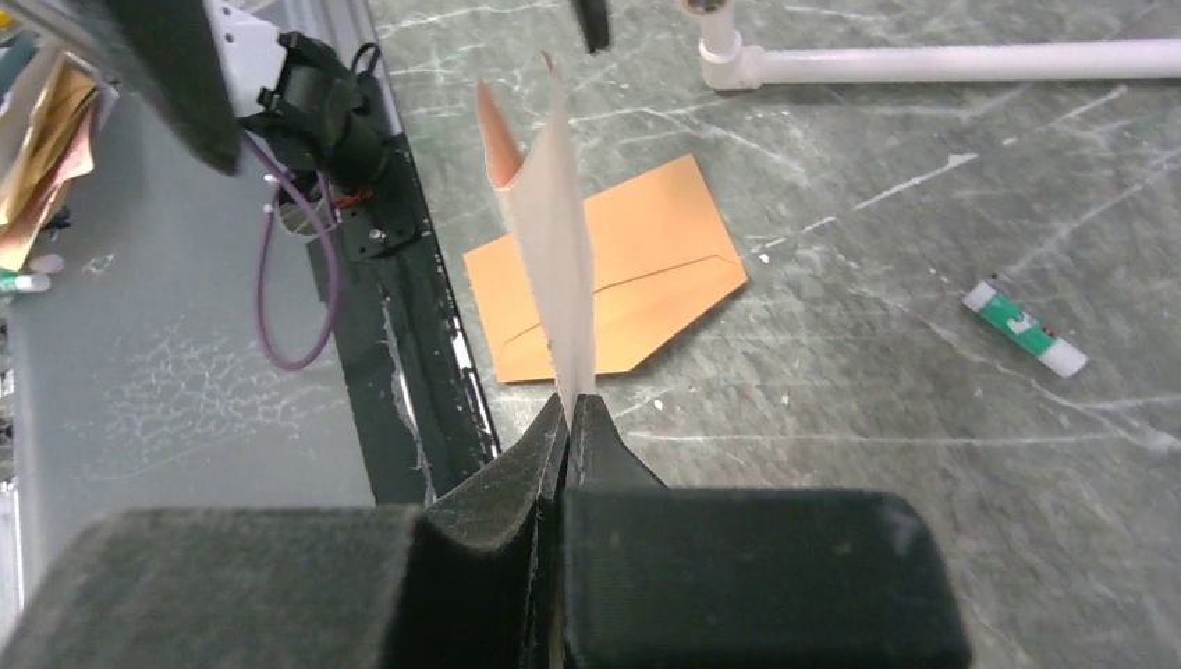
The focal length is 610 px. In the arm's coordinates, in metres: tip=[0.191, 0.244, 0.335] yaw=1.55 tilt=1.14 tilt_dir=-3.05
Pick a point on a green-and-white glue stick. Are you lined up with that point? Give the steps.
Green-and-white glue stick: pixel (1025, 329)
Going straight down, the gripper lands at: (702, 461)
Offset right in the image ≈ 0.223 m
Offset up in the image ≈ 0.085 m
Image right, in the arm's axes = (cos(yaw), sin(yaw)) = (cos(1.55), sin(1.55)) = (0.021, 1.000)
Image up, in the arm's axes = (-sin(yaw), cos(yaw)) = (-1.000, 0.021)
Move = offset right * image right + offset up * image up = 0.223 * (0.021, 1.000) + 0.085 * (-1.000, 0.021) = (-0.080, 0.225) m
Target = tip + move = (0.191, 0.244) + (-0.080, 0.225) = (0.111, 0.469) m
Distance to move = sqrt((-0.080)^2 + 0.225^2) = 0.239 m
Lined up (within 0.02 m)? 0.239 >= 0.02, so no
